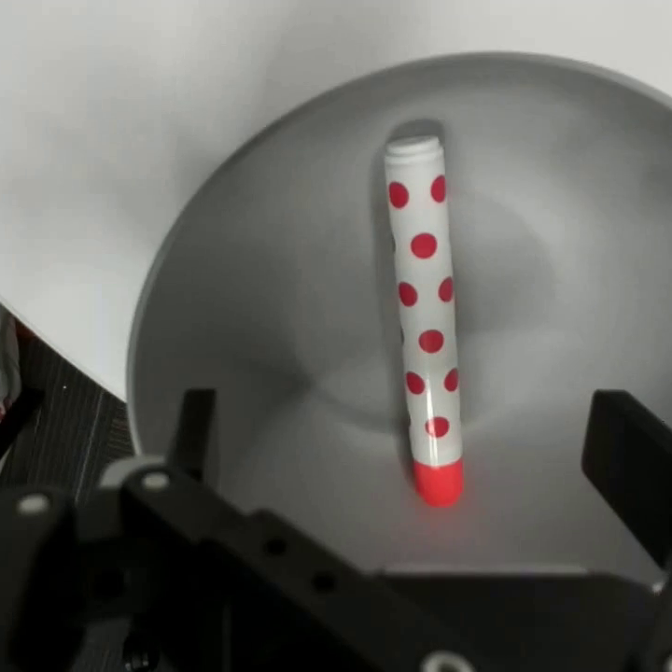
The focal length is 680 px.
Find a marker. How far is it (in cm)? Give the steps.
Pixel: (428, 328)
Edges: (401, 323), (456, 319)
Span in pixels = sqrt((456 - 401)^2 + (323 - 319)^2) = 55 px
Physical span: about 1.7 cm
Depth = focal length * physical span / span in pixels = 680 * 1.7 / 55 = 21.0 cm
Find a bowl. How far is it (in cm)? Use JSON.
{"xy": [649, 233], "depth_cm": 20.2}
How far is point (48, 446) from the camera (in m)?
1.128
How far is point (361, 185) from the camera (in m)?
0.208
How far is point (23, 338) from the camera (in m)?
1.050
